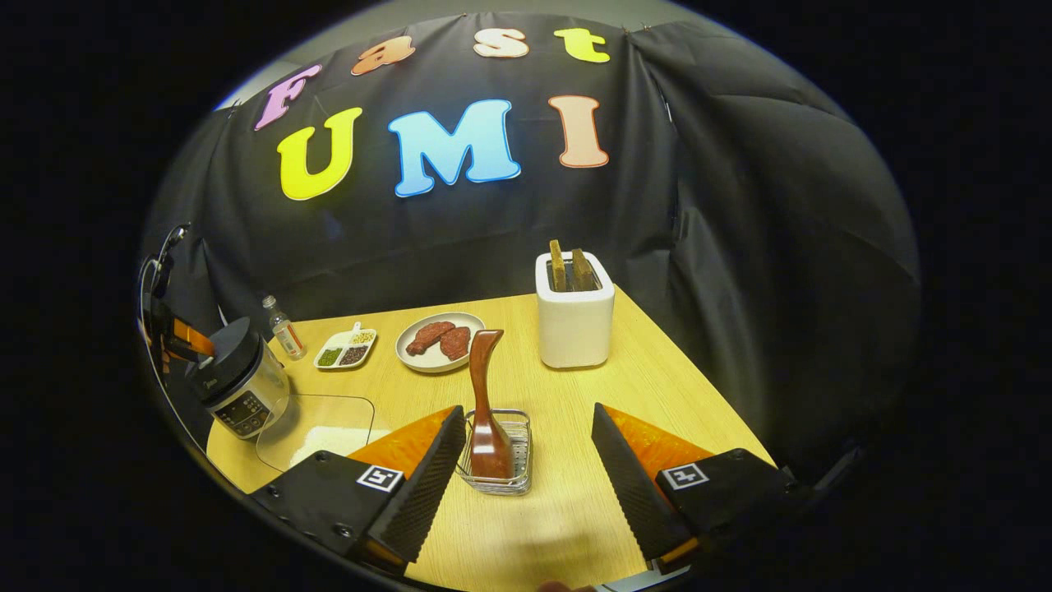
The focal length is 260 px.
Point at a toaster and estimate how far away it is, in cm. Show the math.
Position in the image: (574, 316)
Edges: (539, 311), (613, 308)
Apparent size = √((613 − 539)² + (311 − 308)²) = 74 px
Physical size ≈ 11.3 cm
Distance from the camera = focal length × physical size ÷ apparent size = 260 × 11.3 ÷ 74 = 39.7 cm
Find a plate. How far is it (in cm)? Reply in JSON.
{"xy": [440, 341], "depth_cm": 54.5}
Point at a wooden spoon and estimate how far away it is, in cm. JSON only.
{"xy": [485, 395], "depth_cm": 25.7}
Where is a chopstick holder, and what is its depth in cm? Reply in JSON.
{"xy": [497, 477], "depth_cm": 20.7}
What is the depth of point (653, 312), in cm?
86.6
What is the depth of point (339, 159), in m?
0.50
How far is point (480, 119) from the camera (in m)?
0.57
